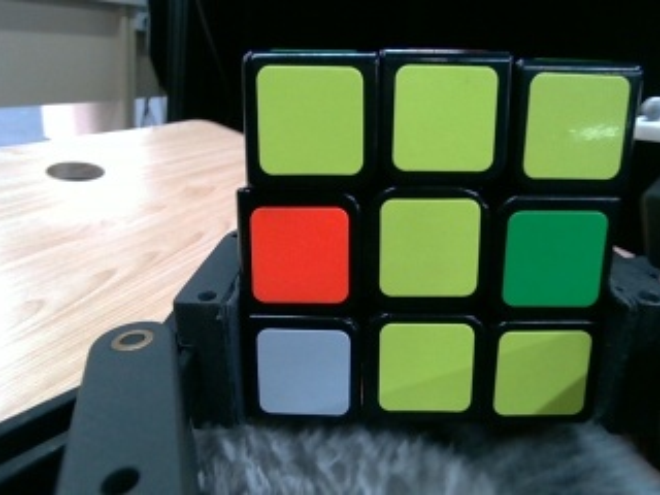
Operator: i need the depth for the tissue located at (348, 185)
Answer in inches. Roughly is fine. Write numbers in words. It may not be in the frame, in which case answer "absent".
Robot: absent
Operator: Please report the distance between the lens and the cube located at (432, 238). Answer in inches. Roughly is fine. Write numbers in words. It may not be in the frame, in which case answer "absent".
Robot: Three inches
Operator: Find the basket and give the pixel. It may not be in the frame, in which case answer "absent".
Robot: absent
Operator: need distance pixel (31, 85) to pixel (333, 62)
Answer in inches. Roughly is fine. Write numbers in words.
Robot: Sixty-nine inches
